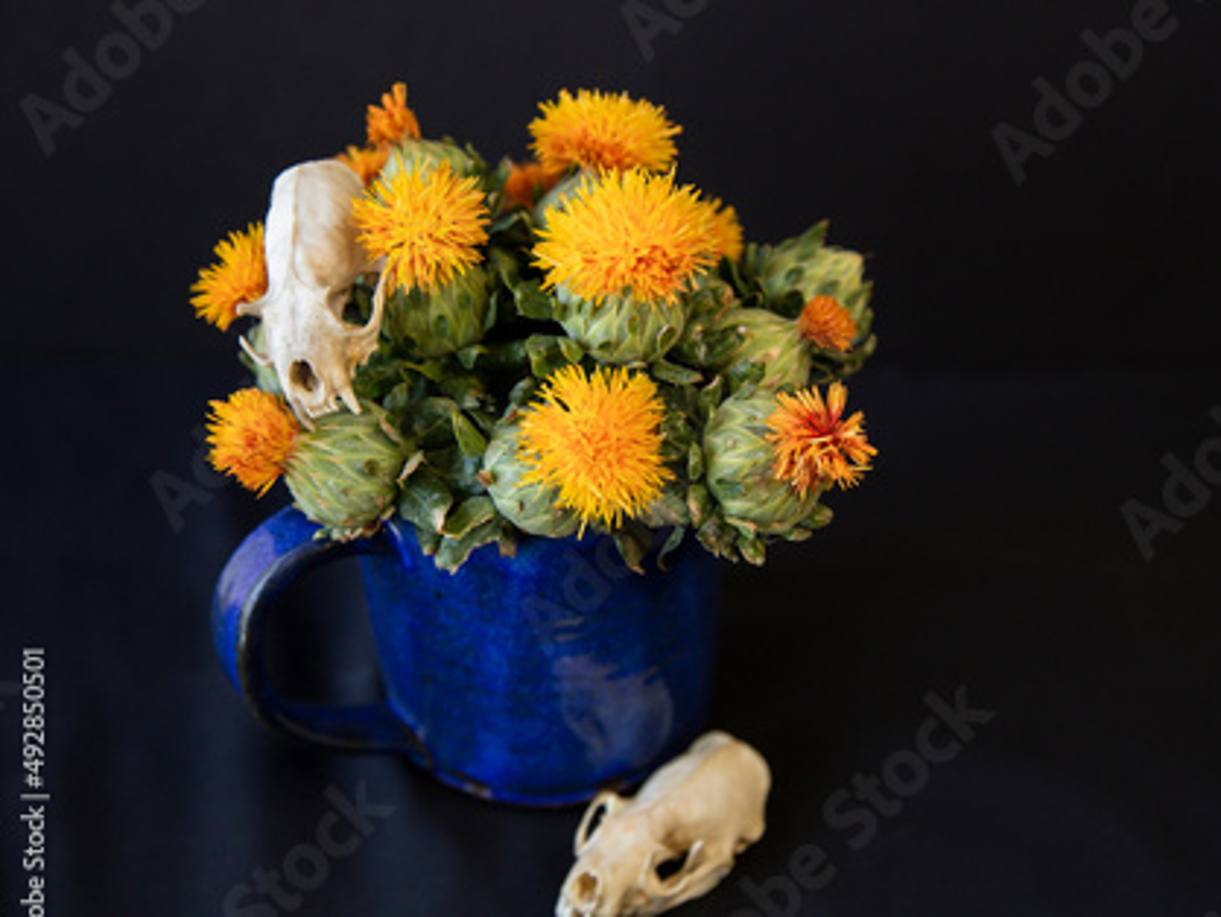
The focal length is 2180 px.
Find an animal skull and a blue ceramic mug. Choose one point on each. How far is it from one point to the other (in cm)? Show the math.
Animal skull: at (314, 287), depth ~ 49.0 cm
Blue ceramic mug: at (495, 655), depth ~ 54.2 cm
Gap across the image ~ 9.4 cm
Depth gap = 54.2 - 49.0 = 5.2 cm
Straight-line distance = sqrt(gap across the image**2 + depth gap**2) = sqrt(9.4**2 + 5.2**2) = 10.7 cm
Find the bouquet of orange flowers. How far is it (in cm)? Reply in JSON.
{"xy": [538, 343], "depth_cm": 50.0}
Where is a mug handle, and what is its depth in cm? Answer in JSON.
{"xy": [246, 638], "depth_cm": 53.8}
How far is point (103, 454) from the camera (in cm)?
72.6
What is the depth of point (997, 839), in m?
0.577
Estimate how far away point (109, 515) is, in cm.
69.1
